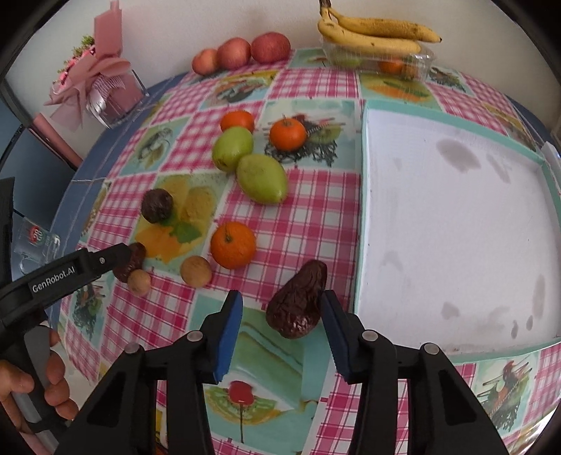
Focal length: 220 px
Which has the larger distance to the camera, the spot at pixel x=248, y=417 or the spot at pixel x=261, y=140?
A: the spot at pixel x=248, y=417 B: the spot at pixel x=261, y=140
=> B: the spot at pixel x=261, y=140
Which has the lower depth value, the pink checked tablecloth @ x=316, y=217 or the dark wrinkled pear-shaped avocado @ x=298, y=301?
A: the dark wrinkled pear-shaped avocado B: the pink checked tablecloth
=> A: the dark wrinkled pear-shaped avocado
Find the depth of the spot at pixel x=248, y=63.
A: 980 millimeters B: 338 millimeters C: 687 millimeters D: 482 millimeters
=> B: 338 millimeters
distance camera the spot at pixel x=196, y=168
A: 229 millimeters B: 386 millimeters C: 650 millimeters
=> A: 229 millimeters
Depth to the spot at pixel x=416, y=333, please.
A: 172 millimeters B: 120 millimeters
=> B: 120 millimeters
